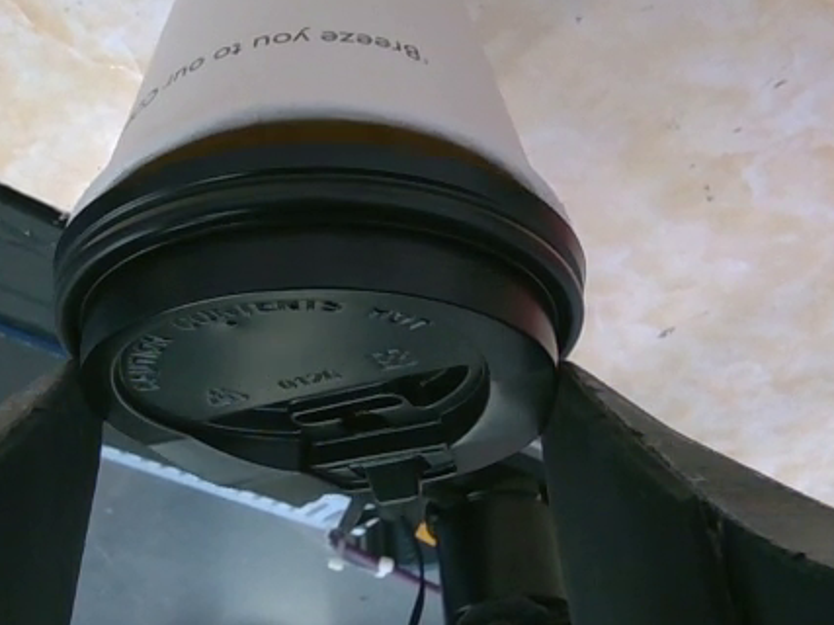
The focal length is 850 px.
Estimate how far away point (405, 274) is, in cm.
11.2
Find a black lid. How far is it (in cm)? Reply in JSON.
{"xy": [321, 293], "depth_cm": 11.0}
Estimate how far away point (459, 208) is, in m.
0.115
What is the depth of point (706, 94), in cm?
25.3
